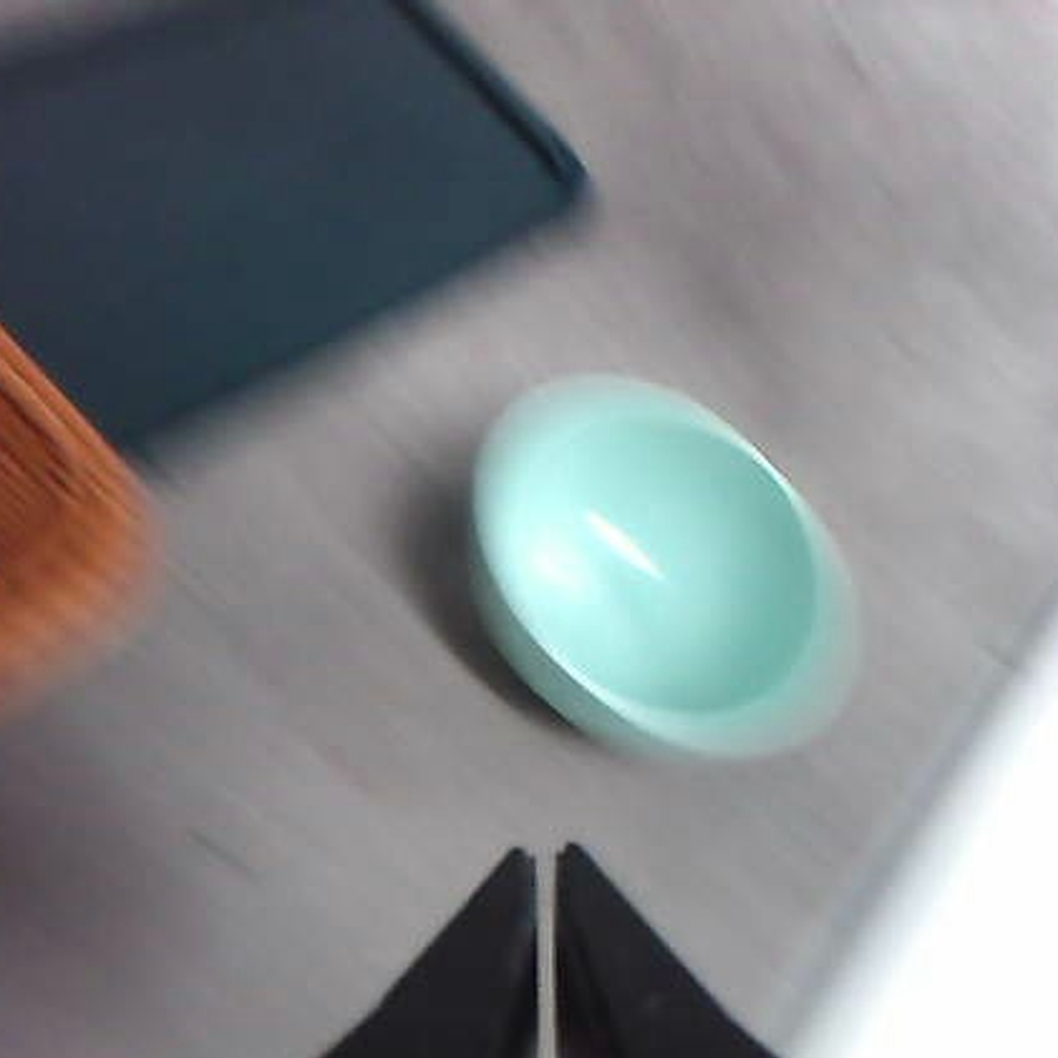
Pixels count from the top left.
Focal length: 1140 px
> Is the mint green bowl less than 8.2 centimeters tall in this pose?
Yes
